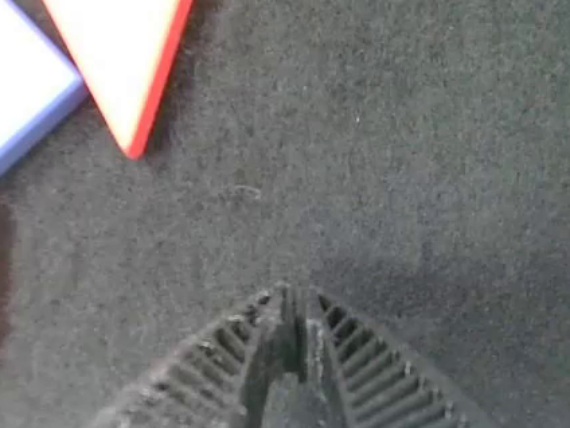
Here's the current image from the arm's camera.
1. Give me the range from the camera to the point at <54, 353>.
136 millimeters.
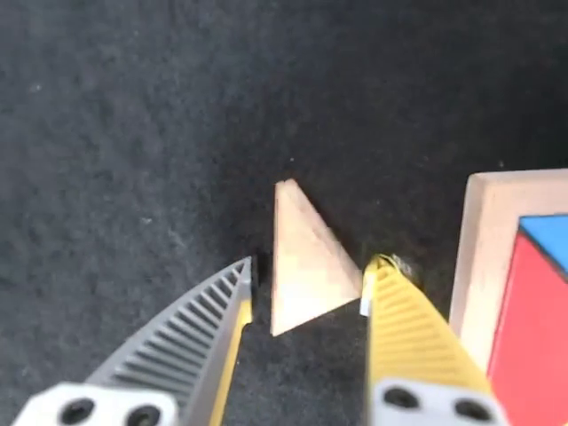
2. Give me the range from the camera to the plain wooden triangle at <300, 263>.
112 millimeters.
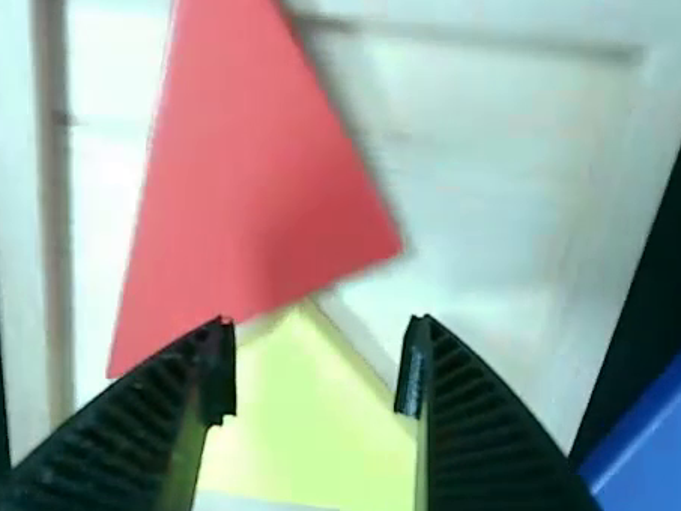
3. Give me the range from the camera to the point at <605, 248>.
130 millimeters.
